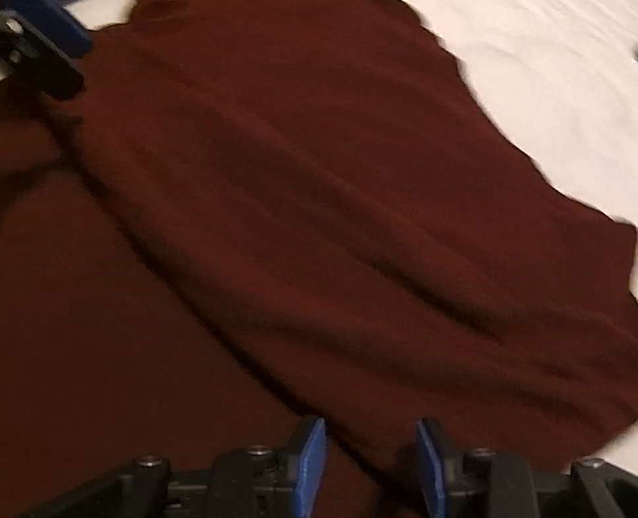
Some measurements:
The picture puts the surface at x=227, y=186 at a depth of 23.3 cm.
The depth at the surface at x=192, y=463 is 16.6 cm.
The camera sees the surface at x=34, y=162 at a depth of 22.1 cm.
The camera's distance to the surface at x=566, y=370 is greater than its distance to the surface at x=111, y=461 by 4.4 cm.
